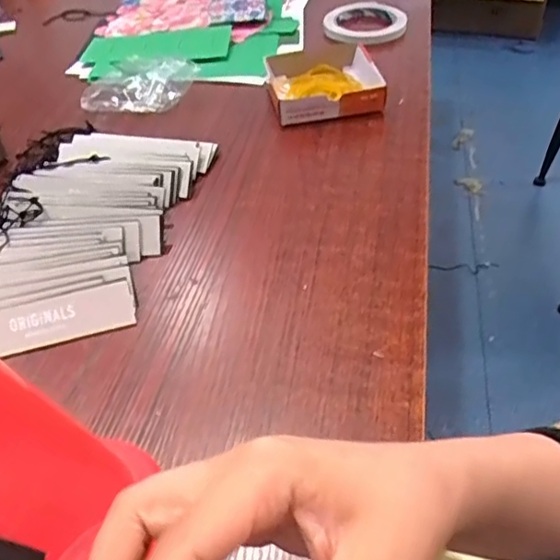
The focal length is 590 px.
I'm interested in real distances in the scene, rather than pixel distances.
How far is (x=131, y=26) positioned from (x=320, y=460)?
2.402 feet

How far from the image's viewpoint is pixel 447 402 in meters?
1.19

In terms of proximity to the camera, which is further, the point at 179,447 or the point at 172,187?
the point at 172,187

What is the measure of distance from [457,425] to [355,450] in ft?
3.52

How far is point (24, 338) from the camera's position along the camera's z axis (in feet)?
1.31

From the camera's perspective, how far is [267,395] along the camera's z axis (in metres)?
0.37

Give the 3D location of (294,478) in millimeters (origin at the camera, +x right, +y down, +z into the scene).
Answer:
(4, 59, 176)

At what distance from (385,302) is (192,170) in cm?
21.8

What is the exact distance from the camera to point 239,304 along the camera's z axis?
43.2 cm

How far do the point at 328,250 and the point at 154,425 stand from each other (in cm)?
19.3

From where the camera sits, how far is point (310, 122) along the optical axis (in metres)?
0.59

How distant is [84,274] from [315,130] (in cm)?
27.7

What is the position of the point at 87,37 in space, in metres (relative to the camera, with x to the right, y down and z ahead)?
(-0.251, -0.316, 0.768)

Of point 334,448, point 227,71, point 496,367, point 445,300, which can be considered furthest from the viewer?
point 445,300

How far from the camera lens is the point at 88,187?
0.49 metres

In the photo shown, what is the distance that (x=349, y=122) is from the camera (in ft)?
1.94

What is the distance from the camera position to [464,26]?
101.07 inches

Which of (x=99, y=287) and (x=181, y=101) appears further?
(x=181, y=101)

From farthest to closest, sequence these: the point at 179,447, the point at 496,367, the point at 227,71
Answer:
the point at 496,367, the point at 227,71, the point at 179,447

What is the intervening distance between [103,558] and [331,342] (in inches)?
9.44

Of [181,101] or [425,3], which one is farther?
[425,3]

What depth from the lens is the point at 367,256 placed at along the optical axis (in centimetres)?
45.5

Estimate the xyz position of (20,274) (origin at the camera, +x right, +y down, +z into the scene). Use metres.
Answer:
(-0.188, -0.004, 0.429)
